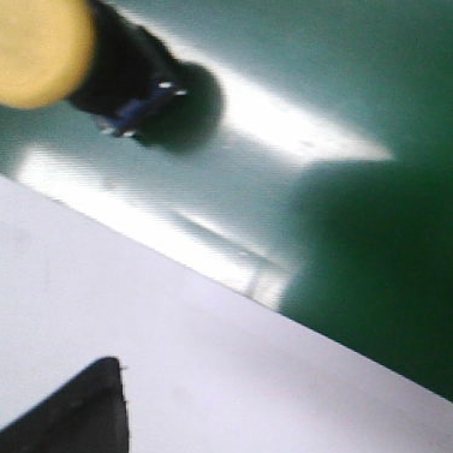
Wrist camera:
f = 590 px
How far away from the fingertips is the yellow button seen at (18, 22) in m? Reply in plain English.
The yellow button seen at (18, 22) is located 0.102 m from the end effector's fingertips.
